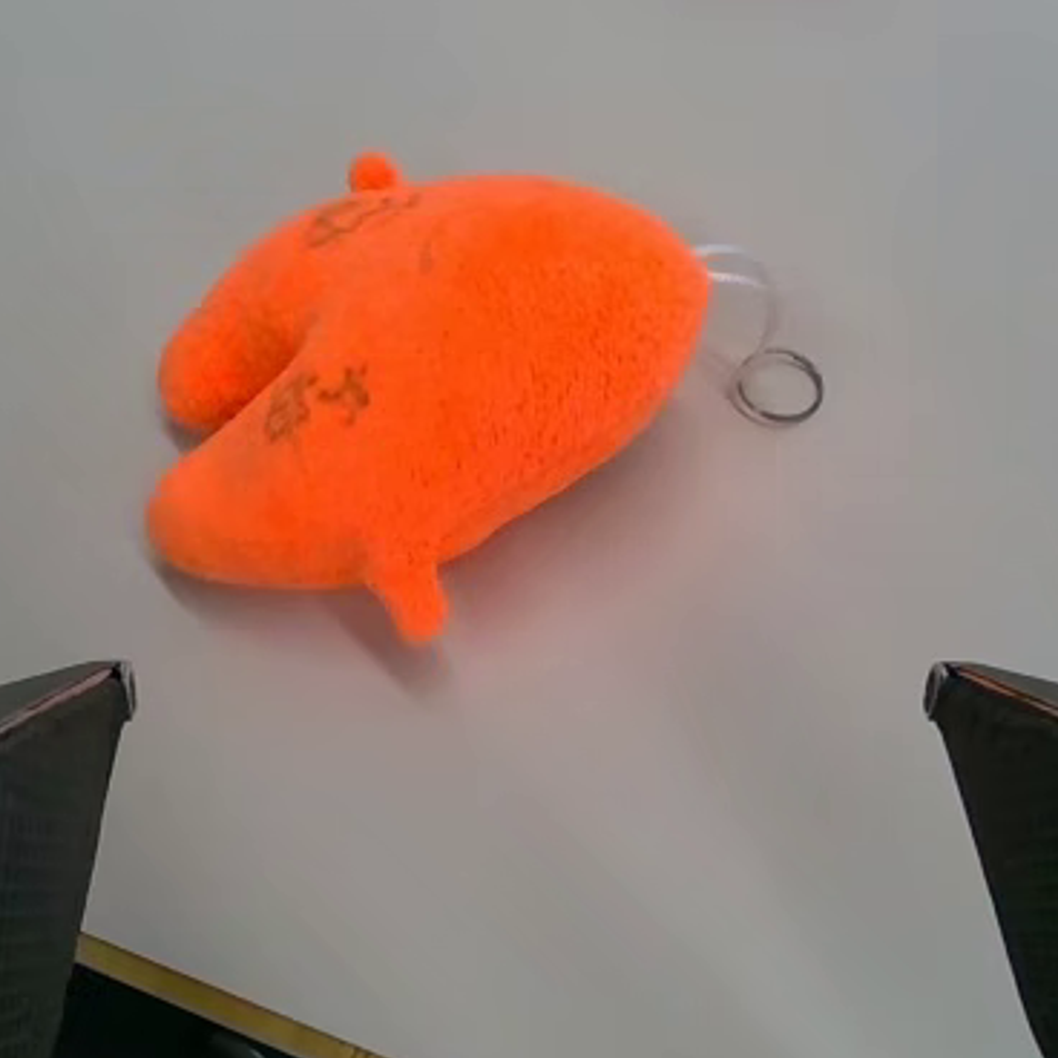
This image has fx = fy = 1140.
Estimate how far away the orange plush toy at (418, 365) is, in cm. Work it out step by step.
Actual span ≈ 10.3 cm
Edges: (207, 577), (591, 193)
Apparent span = sqrt((591 - 207)^2 + (577 - 193)^2) = 543 px
Distance from the camera = focal length * actual span / apparent span = 1140 * 10.3 / 543 = 21.6 cm
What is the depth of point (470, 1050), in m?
0.20
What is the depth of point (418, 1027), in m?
0.21
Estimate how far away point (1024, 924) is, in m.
0.09
